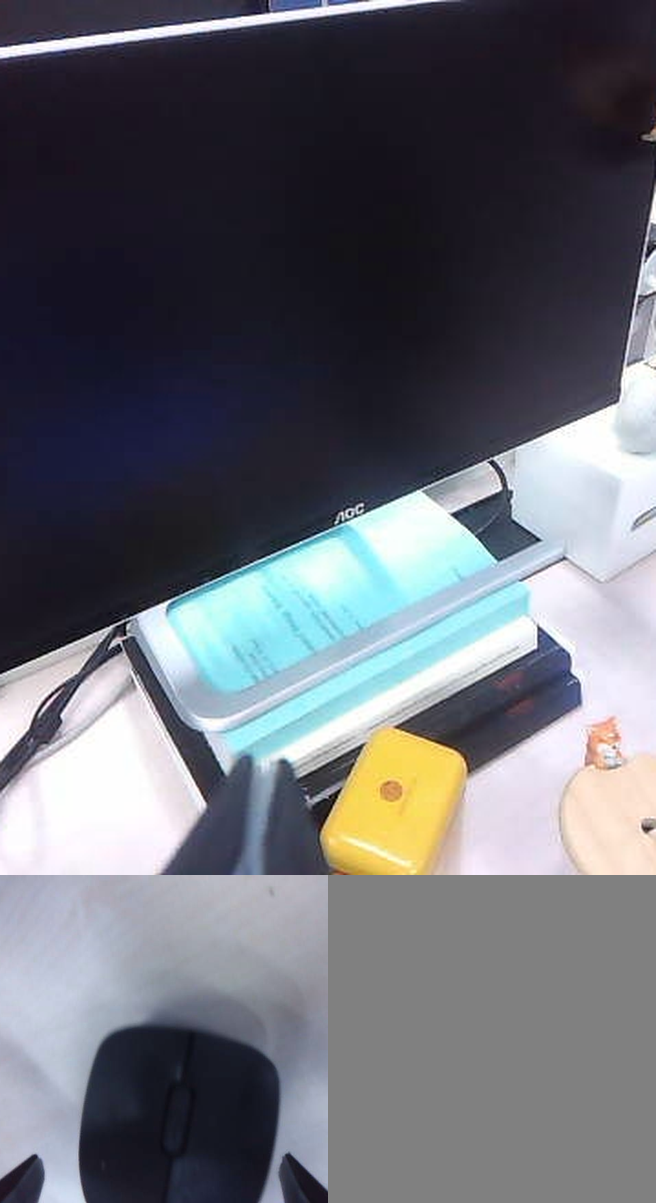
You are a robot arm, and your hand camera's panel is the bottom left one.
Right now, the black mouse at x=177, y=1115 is 1.6 cm from the gripper tips.
